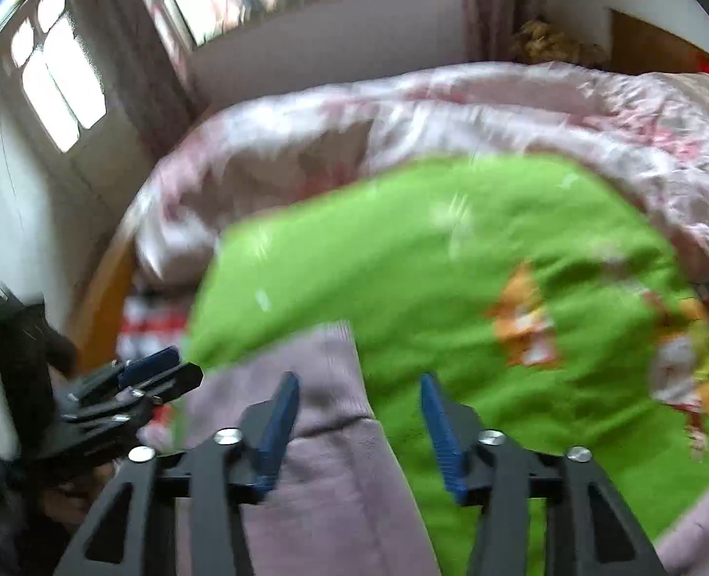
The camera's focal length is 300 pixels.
The surface at (x=502, y=349) lies at roughly 14.4 cm from the camera.
The surface at (x=610, y=311) lies at roughly 13.5 cm from the camera.
In this image, the depth of the surface at (x=448, y=280) is roughly 17.7 cm.
The Euclidean distance from the surface at (x=502, y=349) to the surface at (x=236, y=242) measures 31.6 cm.
